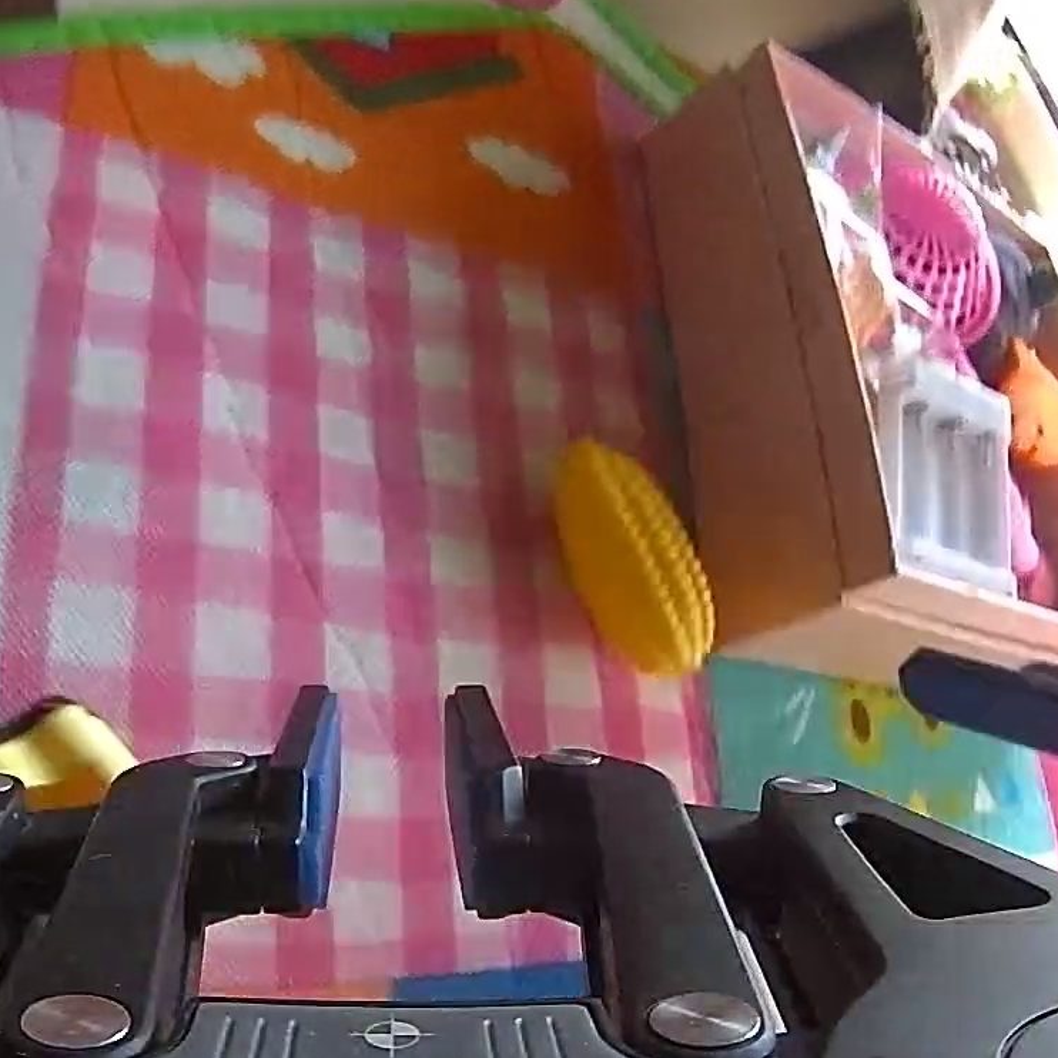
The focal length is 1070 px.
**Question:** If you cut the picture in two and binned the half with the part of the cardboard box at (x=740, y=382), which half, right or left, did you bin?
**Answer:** right

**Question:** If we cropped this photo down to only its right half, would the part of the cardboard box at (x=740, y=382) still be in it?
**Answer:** yes

